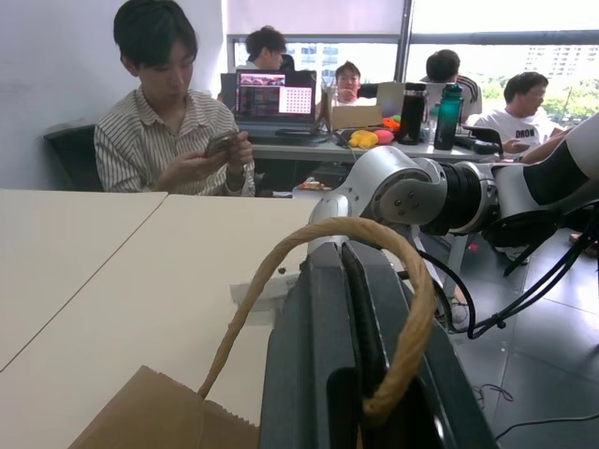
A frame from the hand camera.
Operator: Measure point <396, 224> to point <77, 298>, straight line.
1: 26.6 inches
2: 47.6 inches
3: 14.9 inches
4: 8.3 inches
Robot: 3
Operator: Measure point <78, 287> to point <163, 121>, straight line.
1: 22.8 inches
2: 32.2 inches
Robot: 1
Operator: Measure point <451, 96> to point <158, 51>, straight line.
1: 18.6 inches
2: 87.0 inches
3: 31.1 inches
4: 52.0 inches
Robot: 3
